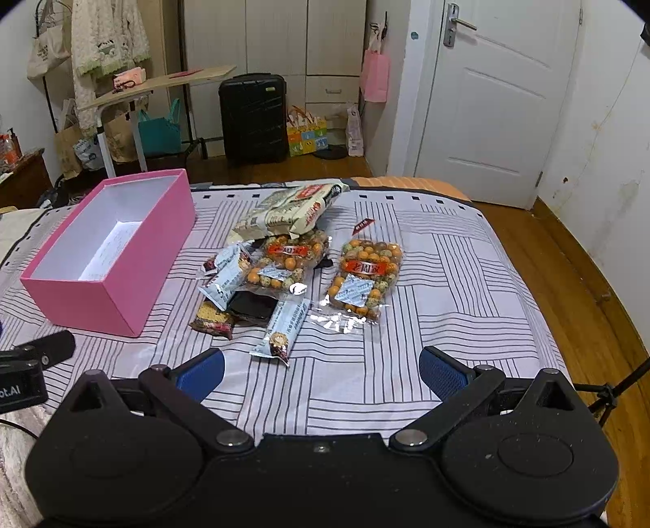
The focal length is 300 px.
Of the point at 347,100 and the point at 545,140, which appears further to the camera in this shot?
the point at 347,100

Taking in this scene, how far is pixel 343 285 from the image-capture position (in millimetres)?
394

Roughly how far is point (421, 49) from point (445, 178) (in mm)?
670

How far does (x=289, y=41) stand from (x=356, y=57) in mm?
406

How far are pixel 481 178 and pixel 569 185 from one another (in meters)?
0.53

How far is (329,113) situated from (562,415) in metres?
1.93

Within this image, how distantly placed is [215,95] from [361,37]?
0.91 m

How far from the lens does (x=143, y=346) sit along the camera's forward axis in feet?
1.10

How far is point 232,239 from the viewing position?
45.7 centimetres

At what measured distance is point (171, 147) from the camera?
140.6 centimetres

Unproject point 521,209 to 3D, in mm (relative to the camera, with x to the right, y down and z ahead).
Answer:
(1209, -443, 1515)

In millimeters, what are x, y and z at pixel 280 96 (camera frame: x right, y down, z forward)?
(-211, -963, 1354)

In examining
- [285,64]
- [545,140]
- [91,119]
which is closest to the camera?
[91,119]

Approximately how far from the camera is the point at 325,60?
4.647 ft

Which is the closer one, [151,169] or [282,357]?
[282,357]

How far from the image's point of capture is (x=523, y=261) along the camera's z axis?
1185 mm

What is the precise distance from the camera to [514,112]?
42.87 inches

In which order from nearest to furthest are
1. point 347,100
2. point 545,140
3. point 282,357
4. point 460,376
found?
point 460,376, point 282,357, point 545,140, point 347,100

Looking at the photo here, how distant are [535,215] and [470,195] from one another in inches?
19.32

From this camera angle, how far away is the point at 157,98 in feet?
4.59

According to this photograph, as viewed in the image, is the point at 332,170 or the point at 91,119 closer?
the point at 91,119

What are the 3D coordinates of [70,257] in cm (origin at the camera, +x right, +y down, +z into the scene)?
(-43.0, -4.3, 38.8)

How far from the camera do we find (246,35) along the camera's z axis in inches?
47.50
